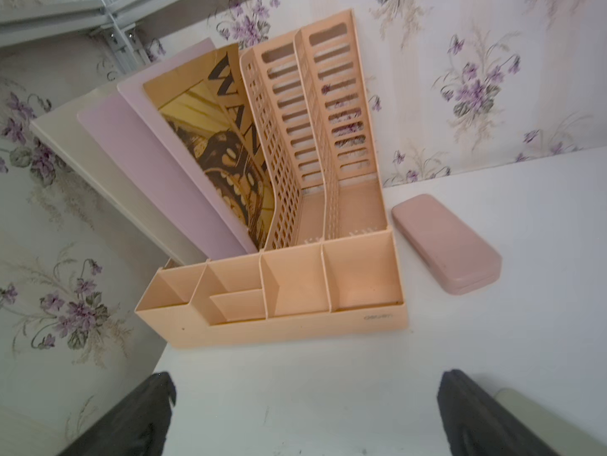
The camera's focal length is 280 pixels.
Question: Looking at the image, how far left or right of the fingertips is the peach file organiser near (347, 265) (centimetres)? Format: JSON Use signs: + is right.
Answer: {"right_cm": 4.7}

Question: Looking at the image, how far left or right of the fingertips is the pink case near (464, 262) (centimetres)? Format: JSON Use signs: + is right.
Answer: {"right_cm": 18.5}

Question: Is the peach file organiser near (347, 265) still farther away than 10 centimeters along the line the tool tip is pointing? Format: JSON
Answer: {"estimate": true}

